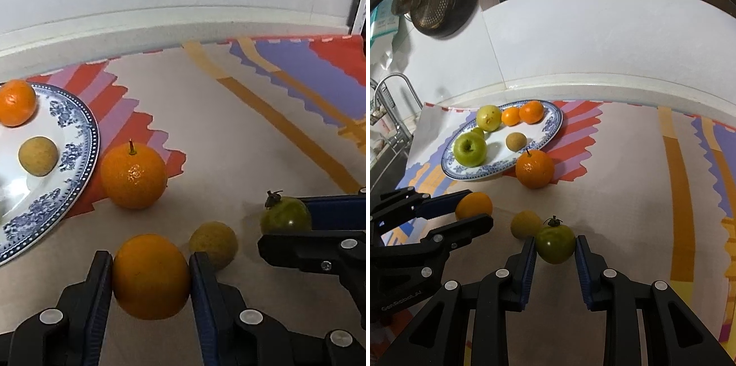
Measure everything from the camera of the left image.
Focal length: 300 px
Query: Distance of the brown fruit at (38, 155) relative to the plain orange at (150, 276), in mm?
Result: 123 mm.
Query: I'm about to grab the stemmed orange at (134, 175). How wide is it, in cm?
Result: 3.9 cm.
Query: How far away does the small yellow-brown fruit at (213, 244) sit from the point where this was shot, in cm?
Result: 14.7 cm.
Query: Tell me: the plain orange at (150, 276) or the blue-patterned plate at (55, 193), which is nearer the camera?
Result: The plain orange.
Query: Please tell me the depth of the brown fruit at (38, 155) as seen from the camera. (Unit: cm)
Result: 19.1 cm.
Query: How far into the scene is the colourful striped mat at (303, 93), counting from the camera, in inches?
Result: 12.2 in.
